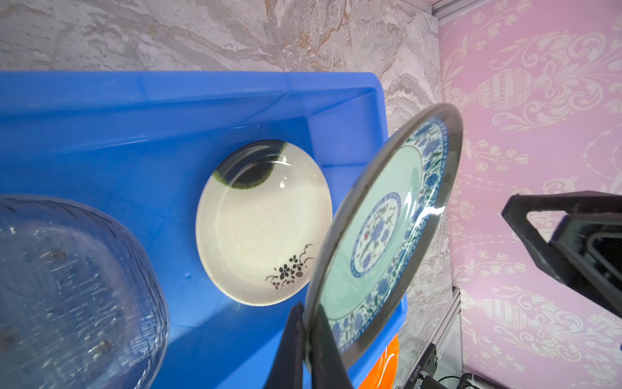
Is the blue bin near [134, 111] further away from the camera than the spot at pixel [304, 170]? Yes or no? No.
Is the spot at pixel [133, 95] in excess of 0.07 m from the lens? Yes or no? Yes.
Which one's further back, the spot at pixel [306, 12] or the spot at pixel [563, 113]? The spot at pixel [563, 113].
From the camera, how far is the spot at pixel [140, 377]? 0.145 m.
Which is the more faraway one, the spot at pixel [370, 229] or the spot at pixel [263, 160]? The spot at pixel [263, 160].
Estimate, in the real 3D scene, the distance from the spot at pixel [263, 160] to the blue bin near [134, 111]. 0.120 m.
